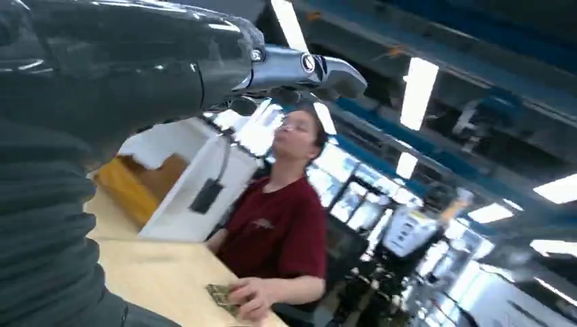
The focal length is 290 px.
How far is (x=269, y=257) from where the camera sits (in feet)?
2.591

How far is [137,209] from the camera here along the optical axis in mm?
570

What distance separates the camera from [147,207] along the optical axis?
1.854ft
